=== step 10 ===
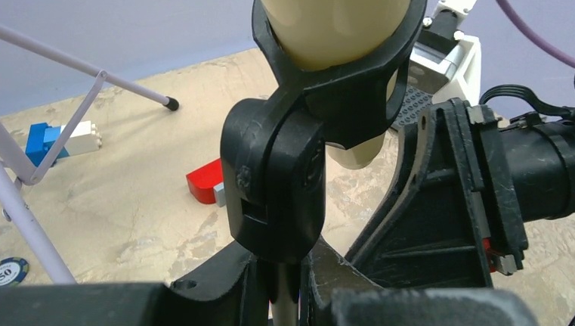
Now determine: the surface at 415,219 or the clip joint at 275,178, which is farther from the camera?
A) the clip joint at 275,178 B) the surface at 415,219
B
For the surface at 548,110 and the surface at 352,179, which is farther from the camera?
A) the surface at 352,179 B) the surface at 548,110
A
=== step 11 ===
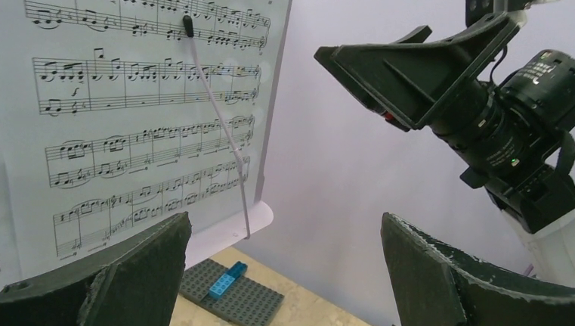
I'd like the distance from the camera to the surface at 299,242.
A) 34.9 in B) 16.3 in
A
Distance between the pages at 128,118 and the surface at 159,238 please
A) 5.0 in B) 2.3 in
A
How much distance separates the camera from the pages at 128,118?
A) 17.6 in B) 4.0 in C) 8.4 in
C
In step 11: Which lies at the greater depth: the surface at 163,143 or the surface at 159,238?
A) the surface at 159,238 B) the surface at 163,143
B
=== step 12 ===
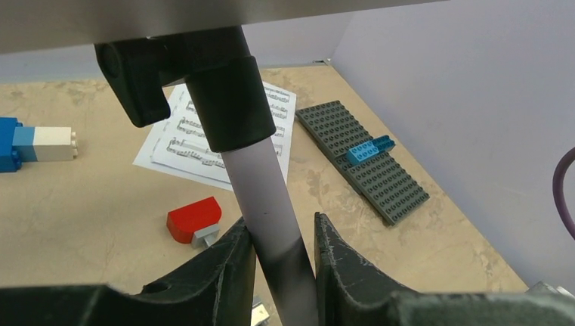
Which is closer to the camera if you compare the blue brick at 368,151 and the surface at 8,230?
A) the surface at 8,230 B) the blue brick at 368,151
A
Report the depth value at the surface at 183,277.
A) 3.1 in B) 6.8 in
A
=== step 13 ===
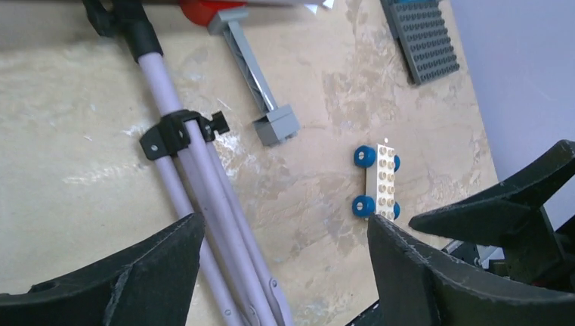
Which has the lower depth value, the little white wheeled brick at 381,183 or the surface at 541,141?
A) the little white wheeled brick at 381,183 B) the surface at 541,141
A
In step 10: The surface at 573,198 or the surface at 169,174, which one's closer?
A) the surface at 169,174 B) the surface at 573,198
B
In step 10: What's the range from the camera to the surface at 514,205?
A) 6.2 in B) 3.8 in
A
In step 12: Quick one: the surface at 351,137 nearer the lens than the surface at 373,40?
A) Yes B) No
A
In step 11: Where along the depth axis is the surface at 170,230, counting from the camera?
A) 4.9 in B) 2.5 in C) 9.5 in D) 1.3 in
A
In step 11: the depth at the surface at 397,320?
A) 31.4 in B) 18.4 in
A
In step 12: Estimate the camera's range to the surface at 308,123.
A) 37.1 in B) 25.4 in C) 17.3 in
B
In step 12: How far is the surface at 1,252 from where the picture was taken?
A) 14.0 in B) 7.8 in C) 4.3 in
A
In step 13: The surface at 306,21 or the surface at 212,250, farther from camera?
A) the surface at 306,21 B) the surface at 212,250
A
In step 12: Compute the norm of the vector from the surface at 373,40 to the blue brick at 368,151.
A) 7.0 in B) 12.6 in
B
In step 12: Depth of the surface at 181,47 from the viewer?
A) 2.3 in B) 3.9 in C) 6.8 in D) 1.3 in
B
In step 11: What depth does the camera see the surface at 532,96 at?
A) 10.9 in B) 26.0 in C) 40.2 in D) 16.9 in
A
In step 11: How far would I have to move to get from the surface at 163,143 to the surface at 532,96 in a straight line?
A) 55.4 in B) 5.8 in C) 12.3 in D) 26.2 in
C
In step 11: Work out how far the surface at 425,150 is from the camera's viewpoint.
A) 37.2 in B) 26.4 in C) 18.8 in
B
